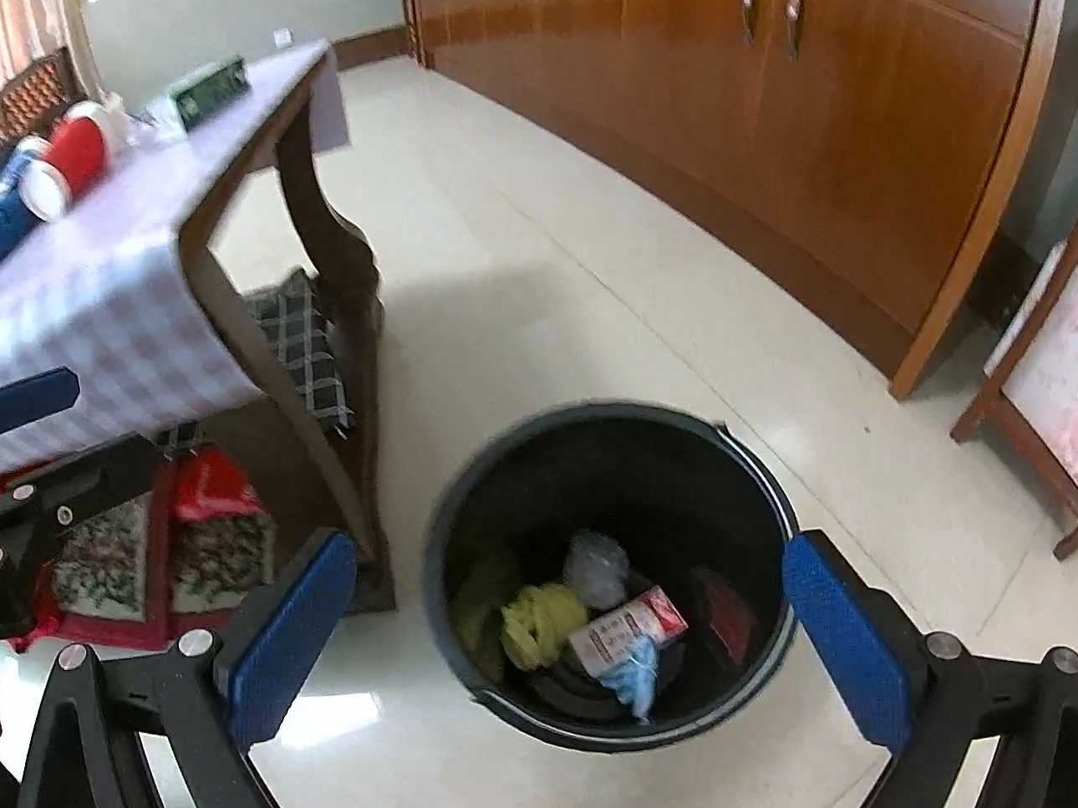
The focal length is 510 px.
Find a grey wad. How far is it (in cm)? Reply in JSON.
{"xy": [597, 570], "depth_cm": 45.1}
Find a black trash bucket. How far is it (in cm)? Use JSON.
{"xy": [764, 503], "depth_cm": 32.4}
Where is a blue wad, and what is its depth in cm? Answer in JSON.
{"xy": [634, 674], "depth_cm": 40.5}
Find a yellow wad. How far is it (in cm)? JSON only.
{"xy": [542, 624], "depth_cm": 43.4}
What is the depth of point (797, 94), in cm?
61.2
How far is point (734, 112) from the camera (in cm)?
73.6
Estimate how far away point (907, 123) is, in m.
0.483
